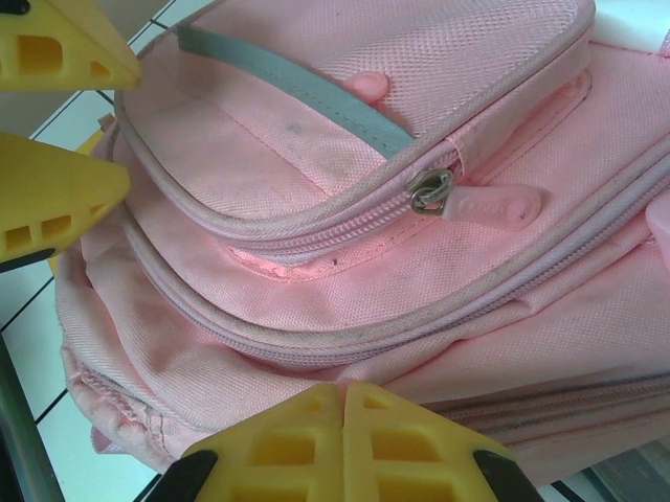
Estimate how far the spot at (243, 127) lies from the spot at (601, 249) in the physical scene. In mm, please. Digits only. -> 120
Estimate how far the spot at (464, 103) lies from the spot at (380, 181) in the physical scene. In mm, please. Digits only. -> 33
Estimate how far the spot at (613, 344) lies from the spot at (427, 137) in the physical scene. In mm, please. Digits only. -> 73
For the spot at (529, 103) and the spot at (243, 127), whose distance to the camera is larger? -> spot at (243, 127)
Compute the depth of the spot at (613, 344) in camera coordinates. In mm, please. Digits only. -> 107
